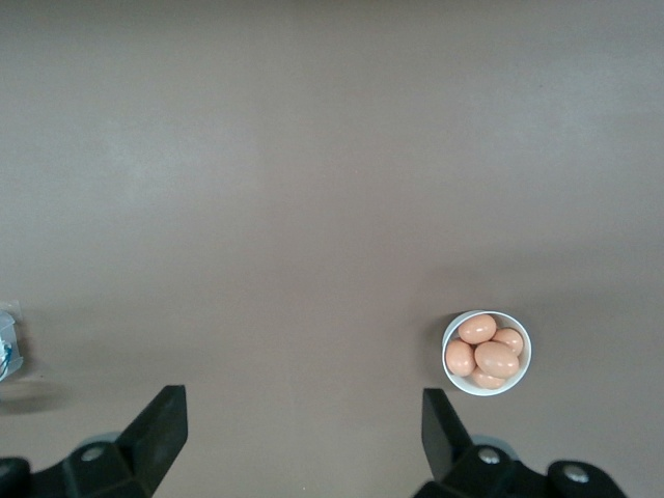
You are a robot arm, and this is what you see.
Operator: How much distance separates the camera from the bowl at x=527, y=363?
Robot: 0.541 meters
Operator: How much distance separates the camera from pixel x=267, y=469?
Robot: 0.608 meters
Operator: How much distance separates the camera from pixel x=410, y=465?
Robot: 0.605 meters
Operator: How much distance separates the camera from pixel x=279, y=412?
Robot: 0.595 meters
